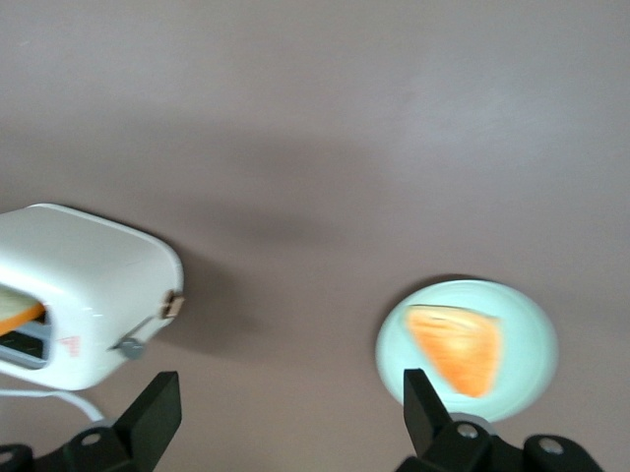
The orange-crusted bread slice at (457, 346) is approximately ten centimetres in width.
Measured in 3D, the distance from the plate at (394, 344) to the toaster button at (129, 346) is thirty centimetres.
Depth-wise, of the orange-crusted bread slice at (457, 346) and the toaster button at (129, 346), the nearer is the toaster button.
